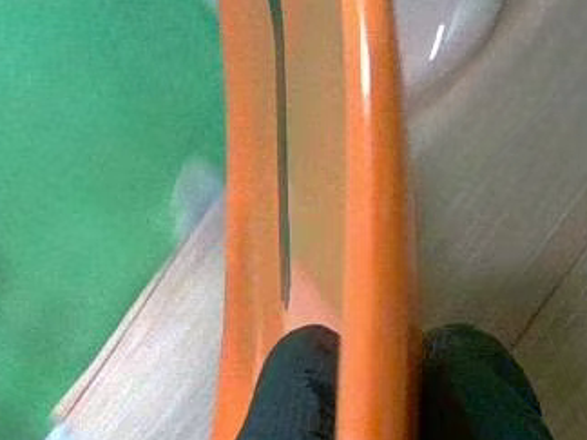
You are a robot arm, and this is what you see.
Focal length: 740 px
[INFO] the point at (540, 176)-the point at (44, 136) closer to camera: The point at (540, 176)
[INFO] the point at (105, 285)-the point at (502, 431) closer to camera: The point at (502, 431)
[INFO] the point at (176, 221)-the point at (263, 420) closer to camera: The point at (263, 420)
[INFO] distance camera to the point at (80, 326): 0.444 m
[INFO] the point at (176, 221) ↔ the point at (105, 285) distance: 0.057 m
[INFO] est. distance the point at (44, 136) to the point at (263, 420): 0.369 m
